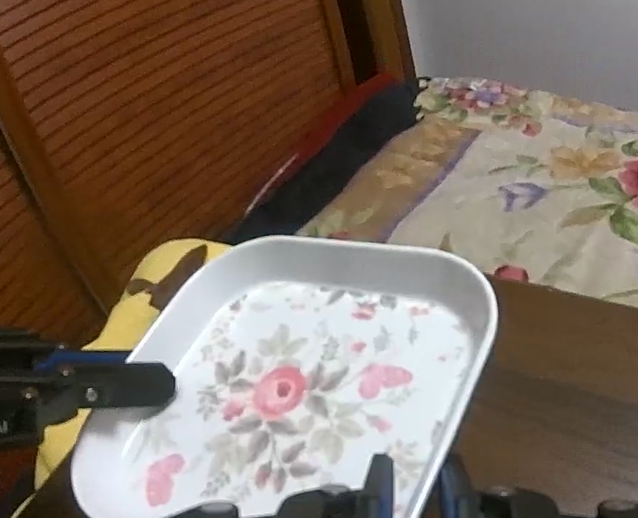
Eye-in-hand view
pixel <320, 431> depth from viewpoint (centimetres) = 17.1
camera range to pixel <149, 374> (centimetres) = 19.8
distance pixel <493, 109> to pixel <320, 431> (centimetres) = 114.0
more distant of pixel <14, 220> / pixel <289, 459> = pixel <14, 220>
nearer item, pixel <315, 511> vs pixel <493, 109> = pixel <315, 511>
